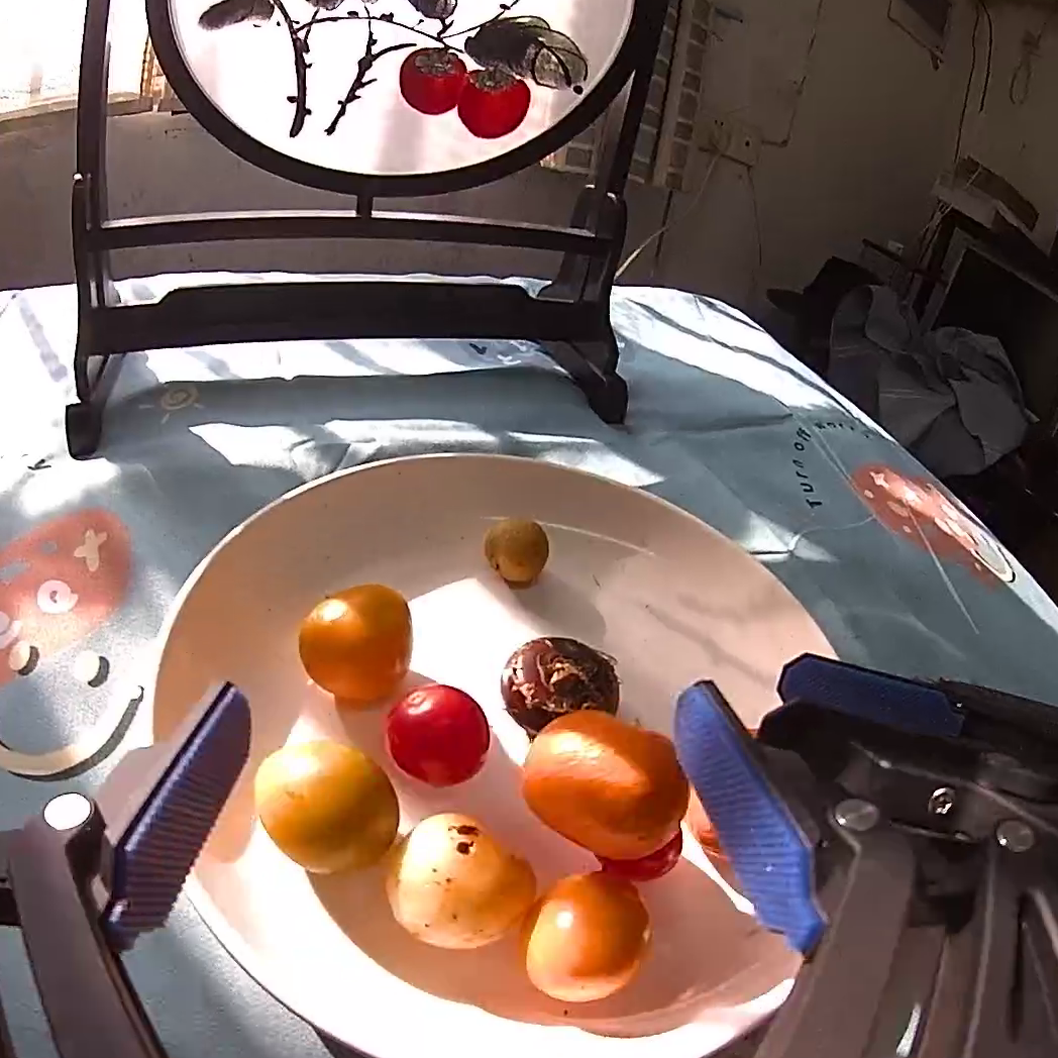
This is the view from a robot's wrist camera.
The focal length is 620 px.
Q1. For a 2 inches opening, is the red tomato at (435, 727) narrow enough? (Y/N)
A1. Y.

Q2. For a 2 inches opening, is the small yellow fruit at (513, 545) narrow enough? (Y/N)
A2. Y.

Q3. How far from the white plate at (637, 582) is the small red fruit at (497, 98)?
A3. It's about 11.3 inches.

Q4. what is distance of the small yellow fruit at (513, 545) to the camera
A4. The camera is 10.1 inches from the small yellow fruit at (513, 545).

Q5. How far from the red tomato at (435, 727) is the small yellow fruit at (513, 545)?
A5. About 4.0 inches apart.

